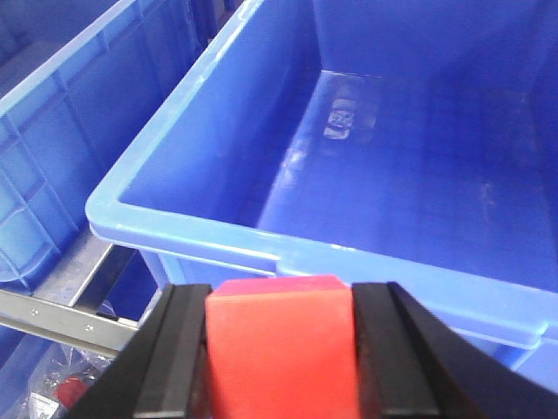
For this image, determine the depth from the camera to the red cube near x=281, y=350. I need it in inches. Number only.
3.7
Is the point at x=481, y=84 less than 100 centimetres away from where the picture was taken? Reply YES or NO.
YES
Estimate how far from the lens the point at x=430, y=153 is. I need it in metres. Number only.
0.512
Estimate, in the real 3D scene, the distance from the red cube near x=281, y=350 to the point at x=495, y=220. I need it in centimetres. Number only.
40.8
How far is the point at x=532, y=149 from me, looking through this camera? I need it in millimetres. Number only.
509
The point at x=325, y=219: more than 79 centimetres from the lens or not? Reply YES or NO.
NO
